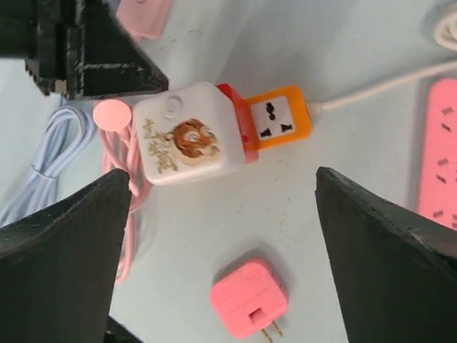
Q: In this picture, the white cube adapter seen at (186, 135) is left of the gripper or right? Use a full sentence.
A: To center on the white cube adapter seen at (186, 135), the arm must translate left.
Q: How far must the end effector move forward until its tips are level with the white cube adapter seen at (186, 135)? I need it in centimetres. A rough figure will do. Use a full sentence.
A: For the fingertips to be even with the white cube adapter seen at (186, 135), the arm must advance 6 cm.
